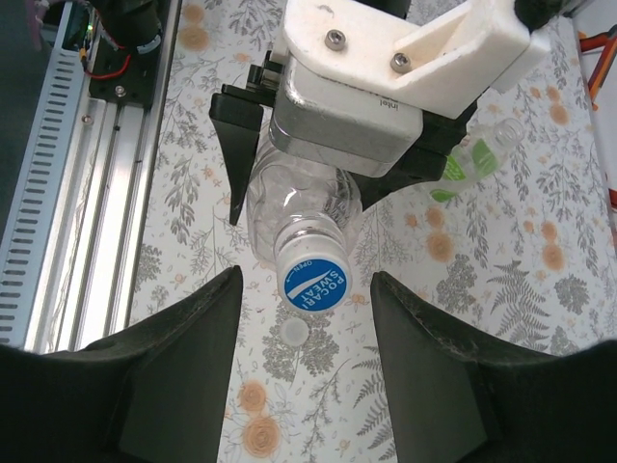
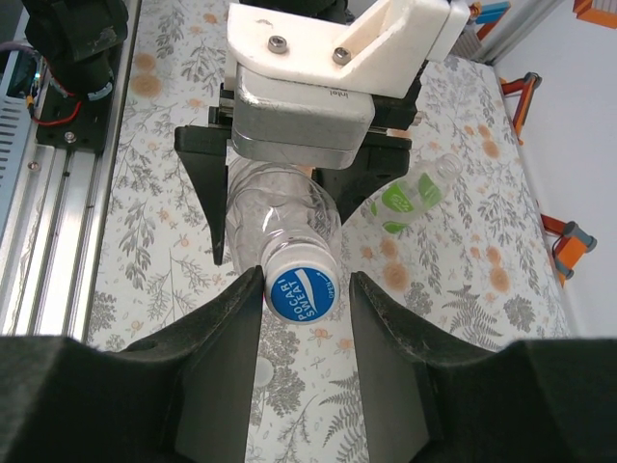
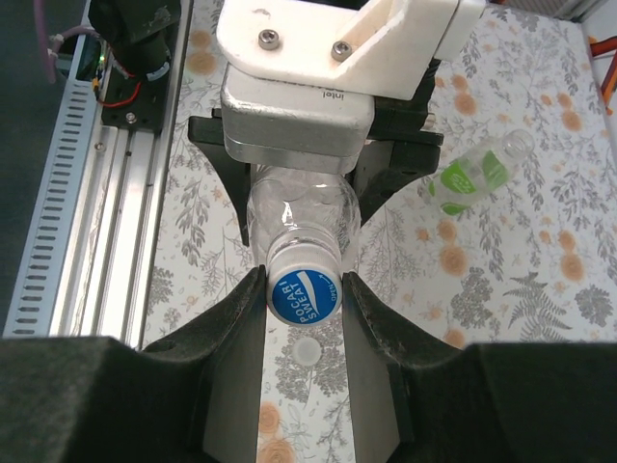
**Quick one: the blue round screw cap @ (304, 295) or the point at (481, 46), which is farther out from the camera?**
the point at (481, 46)

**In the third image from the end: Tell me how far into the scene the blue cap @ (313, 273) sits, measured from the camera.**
14.4 cm

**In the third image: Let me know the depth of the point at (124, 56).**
44.1 cm

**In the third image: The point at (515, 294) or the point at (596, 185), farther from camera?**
the point at (596, 185)

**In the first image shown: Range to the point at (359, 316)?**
46.6 cm

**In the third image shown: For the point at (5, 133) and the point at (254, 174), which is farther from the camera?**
the point at (5, 133)

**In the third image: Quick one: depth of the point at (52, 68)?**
46.7 cm

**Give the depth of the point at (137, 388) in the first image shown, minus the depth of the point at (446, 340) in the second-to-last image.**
-2.1 cm

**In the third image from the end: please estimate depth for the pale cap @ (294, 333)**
44.0 cm

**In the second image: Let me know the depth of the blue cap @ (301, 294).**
14.4 cm

